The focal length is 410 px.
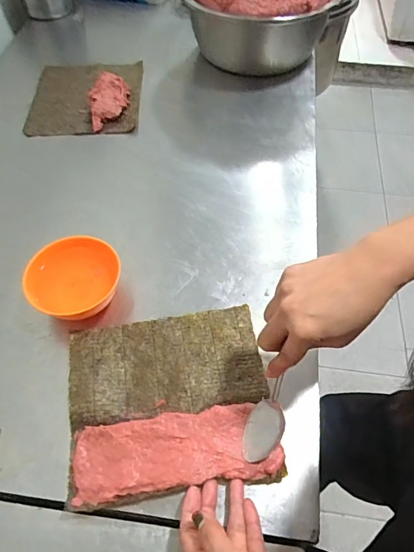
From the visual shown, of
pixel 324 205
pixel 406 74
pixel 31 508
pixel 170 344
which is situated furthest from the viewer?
pixel 406 74

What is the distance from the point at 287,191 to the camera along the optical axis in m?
0.59

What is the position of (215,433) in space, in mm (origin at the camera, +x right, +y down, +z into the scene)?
(8, 150, 392)

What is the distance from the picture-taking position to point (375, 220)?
5.675 feet

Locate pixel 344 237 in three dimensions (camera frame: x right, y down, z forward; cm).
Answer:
(59.7, -16.5, 177.8)

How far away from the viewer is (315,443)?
15.82 inches

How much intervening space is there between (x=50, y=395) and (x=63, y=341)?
6.1 centimetres

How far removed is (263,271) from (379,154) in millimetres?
1666

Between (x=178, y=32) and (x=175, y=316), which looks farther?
(x=178, y=32)

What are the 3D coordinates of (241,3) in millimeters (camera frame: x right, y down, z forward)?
(53, -425, 639)

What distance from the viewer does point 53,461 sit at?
15.24 inches

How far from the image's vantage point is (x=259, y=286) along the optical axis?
49.8cm

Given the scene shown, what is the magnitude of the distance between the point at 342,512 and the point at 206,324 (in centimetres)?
87.2

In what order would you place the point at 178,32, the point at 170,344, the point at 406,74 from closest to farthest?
the point at 170,344
the point at 178,32
the point at 406,74

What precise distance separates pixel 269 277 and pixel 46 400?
286mm

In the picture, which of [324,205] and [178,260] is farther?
[324,205]

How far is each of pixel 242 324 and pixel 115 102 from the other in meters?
0.44

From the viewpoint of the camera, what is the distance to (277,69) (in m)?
0.74

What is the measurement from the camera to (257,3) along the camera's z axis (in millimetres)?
639

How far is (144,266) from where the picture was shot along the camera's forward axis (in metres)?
0.52

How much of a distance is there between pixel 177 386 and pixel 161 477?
0.09 meters

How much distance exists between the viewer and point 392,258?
0.31m

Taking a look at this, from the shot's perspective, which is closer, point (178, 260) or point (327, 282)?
point (327, 282)
